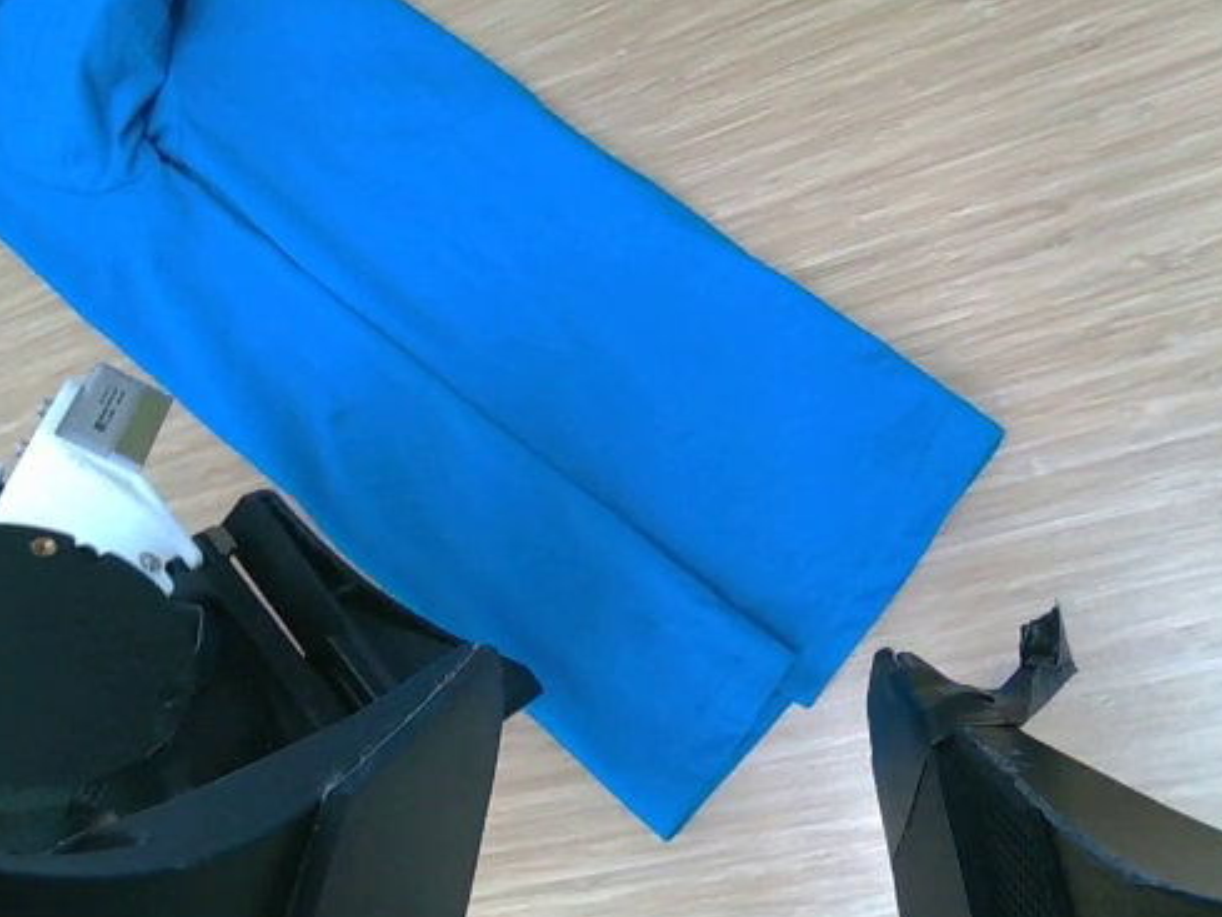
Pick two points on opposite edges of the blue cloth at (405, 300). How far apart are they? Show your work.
Actual span ~ 21.6 cm
Edge pixels: (258, 467), (563, 123)
Span in pixels = sqrt((563 - 258)**2 + (467 - 123)**2) = 460 px
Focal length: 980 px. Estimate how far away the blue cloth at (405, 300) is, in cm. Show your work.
Distance from the camera = focal length * actual span / span in pixels = 980 * 21.6 / 460 = 46.0 cm
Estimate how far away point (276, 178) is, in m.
0.476
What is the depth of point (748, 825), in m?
0.403
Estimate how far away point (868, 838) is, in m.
0.390
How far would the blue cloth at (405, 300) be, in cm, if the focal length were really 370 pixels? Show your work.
Distance from the camera = focal length * actual span / span in pixels = 370 * 21.6 / 460 = 17.4 cm
